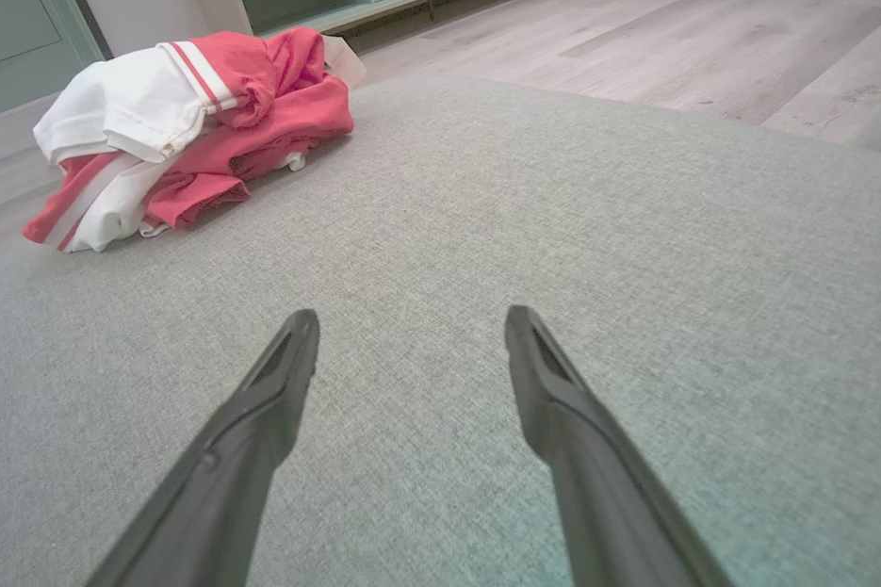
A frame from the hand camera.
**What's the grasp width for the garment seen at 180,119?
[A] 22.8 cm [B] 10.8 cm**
[B] 10.8 cm

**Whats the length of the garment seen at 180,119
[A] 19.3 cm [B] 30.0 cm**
[A] 19.3 cm

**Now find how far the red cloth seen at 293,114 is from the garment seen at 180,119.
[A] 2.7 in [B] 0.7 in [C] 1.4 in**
[A] 2.7 in

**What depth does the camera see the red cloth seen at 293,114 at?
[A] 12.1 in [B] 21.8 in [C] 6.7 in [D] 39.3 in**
[A] 12.1 in

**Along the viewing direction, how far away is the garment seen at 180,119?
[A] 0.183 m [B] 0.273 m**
[B] 0.273 m

